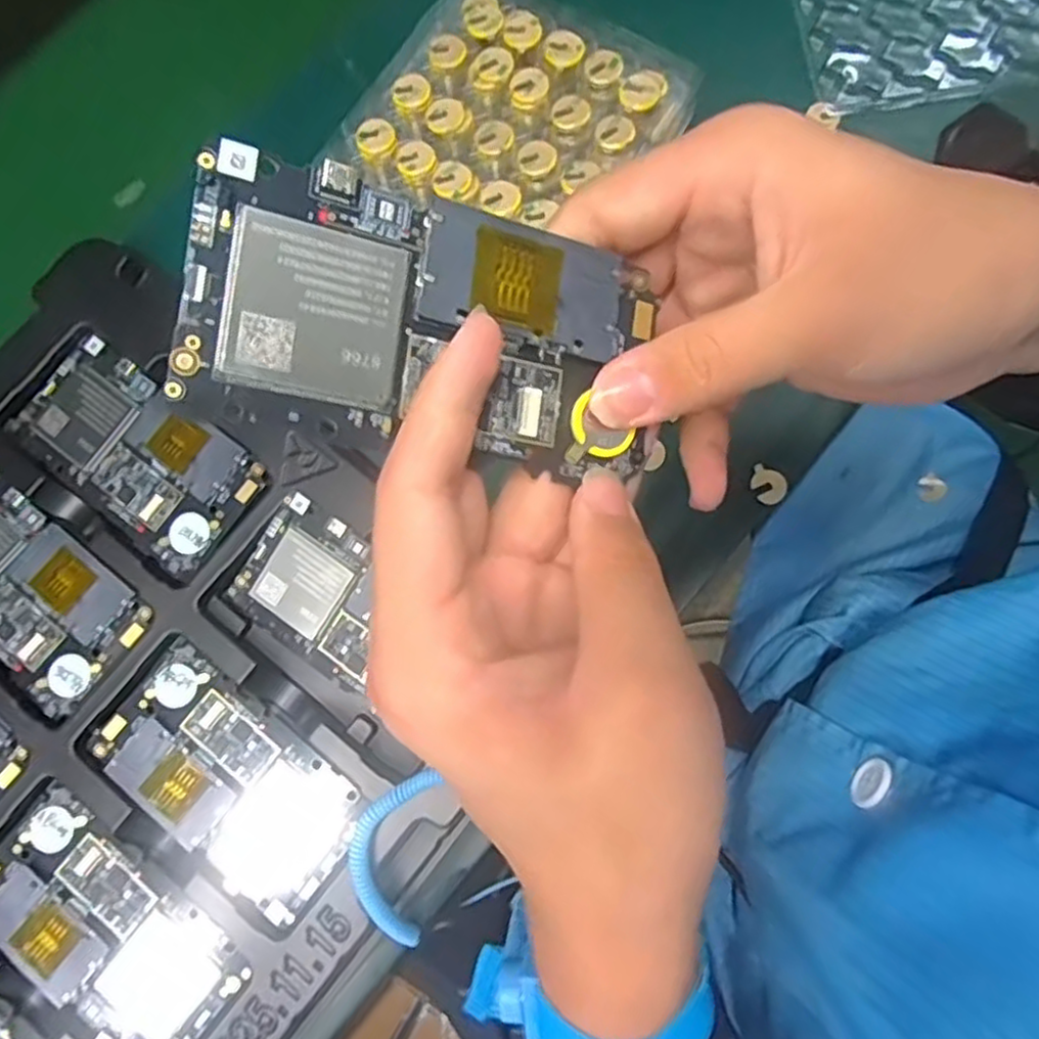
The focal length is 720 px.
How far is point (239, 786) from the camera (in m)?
0.329
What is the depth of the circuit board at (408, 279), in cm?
18.9
